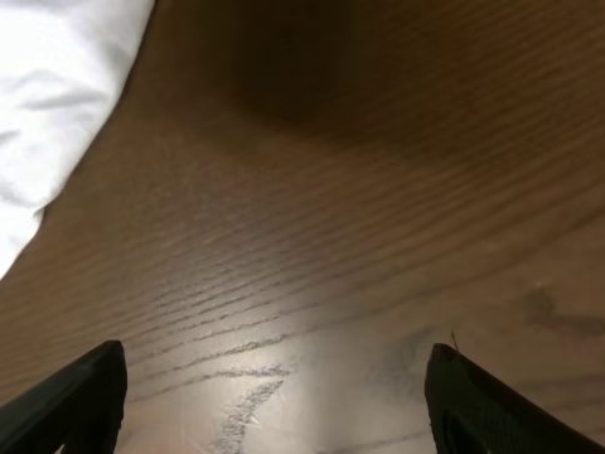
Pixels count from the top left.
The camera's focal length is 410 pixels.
(1) The spot at (x=180, y=43) is how far from the camera, in inches? Leave out the unit.
Solution: 6.9
(2) What's the depth to the spot at (x=498, y=180), in inches? Leave out the unit.
Solution: 7.5
(3) i need the depth for the spot at (x=275, y=206)
In inches, please. Leave out the unit.
Solution: 7.5
(4) Find the depth of the spot at (x=540, y=40). In inches, please. Leave out the unit.
Solution: 7.2
